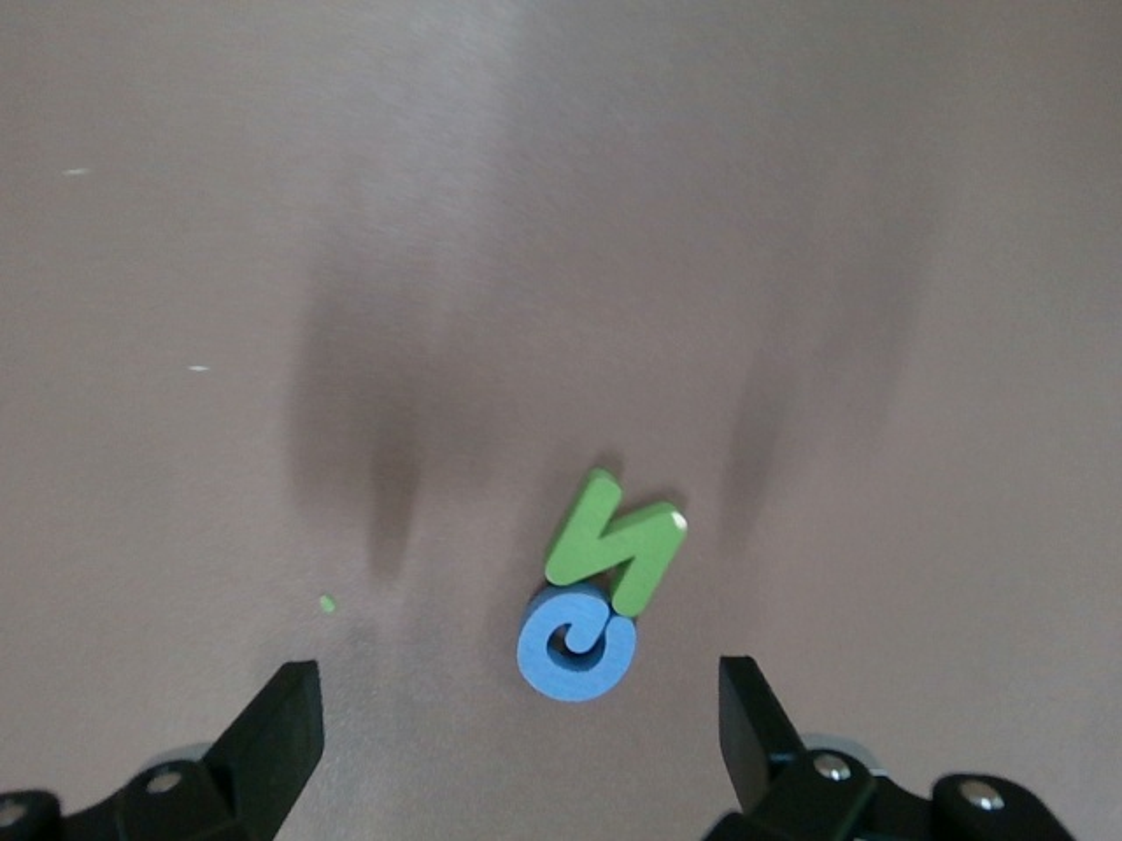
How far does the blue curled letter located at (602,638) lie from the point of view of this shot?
Its depth is about 184 millimeters.
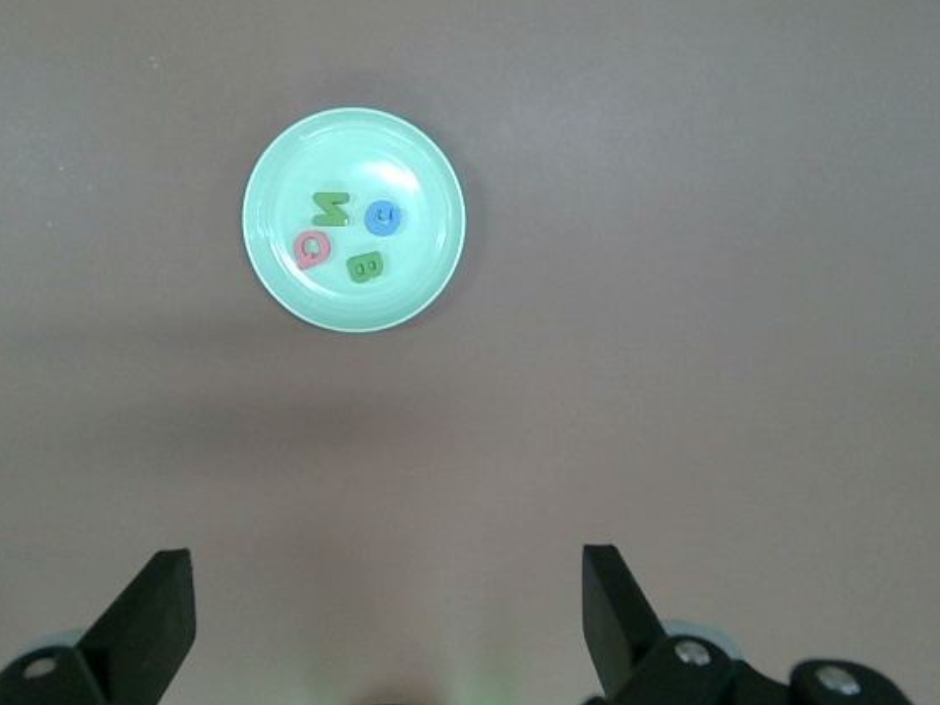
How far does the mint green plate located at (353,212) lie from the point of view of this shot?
Its depth is about 607 millimeters.
